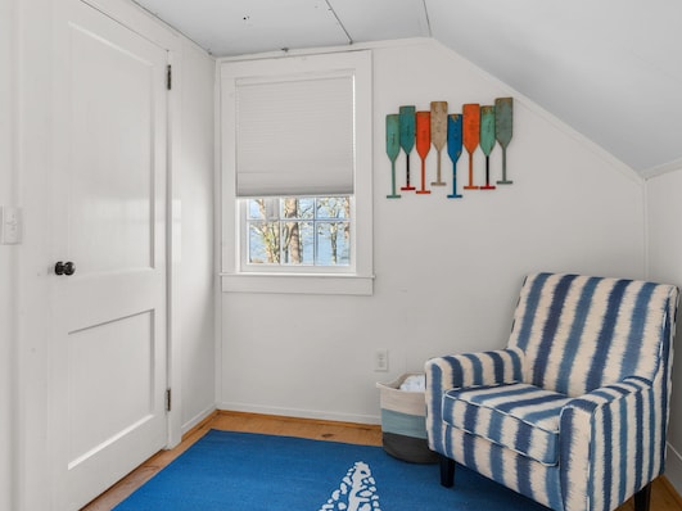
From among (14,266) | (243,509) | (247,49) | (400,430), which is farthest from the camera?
(247,49)

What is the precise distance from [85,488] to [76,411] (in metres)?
0.32

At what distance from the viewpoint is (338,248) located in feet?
9.79

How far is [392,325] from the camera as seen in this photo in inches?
112

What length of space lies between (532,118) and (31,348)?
249 cm

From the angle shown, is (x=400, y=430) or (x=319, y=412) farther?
(x=319, y=412)

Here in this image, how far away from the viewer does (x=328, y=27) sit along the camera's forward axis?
260 centimetres

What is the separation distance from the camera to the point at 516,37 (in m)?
2.09

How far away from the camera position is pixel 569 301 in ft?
7.62

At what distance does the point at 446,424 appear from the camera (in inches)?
81.0

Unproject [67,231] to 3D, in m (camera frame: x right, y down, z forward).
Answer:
(-1.04, -0.09, 1.90)

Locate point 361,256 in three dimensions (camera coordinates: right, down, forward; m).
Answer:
(0.11, 0.00, 2.86)

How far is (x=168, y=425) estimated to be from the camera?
8.39 ft

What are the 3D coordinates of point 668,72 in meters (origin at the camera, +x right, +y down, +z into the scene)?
(0.99, -0.55, 1.56)

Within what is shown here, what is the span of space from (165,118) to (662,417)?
2.51 meters

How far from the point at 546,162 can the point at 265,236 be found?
1.63 meters

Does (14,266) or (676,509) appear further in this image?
(676,509)

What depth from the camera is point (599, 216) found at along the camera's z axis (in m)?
2.60

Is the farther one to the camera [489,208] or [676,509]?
[489,208]

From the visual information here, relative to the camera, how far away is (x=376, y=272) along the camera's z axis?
2.85m

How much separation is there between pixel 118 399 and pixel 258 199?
1.38 m

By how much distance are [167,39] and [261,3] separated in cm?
55

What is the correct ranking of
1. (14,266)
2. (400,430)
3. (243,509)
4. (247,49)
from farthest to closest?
(247,49), (400,430), (243,509), (14,266)
